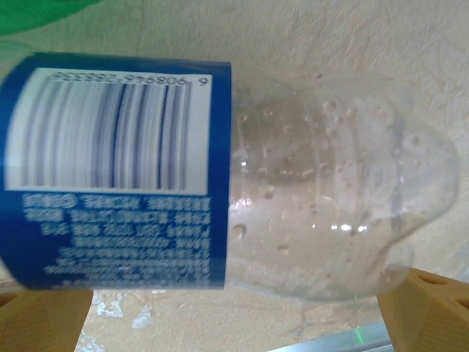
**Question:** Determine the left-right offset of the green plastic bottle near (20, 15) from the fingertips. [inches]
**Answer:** 2.6 in left.

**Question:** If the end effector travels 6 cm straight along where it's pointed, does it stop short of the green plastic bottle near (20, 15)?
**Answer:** No.

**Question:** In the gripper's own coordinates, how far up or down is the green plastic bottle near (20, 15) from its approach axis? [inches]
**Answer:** 3.0 in up.

